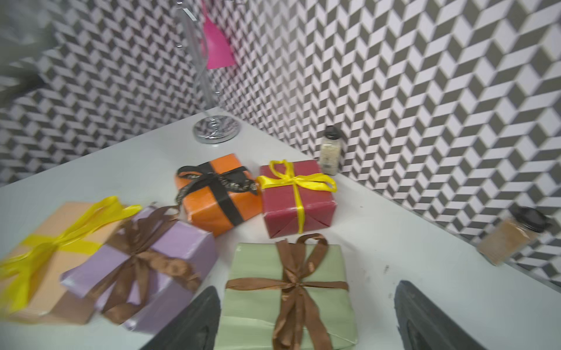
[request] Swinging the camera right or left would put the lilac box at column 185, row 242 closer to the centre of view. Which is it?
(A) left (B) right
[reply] A
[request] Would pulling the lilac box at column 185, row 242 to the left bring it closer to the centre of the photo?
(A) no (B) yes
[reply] A
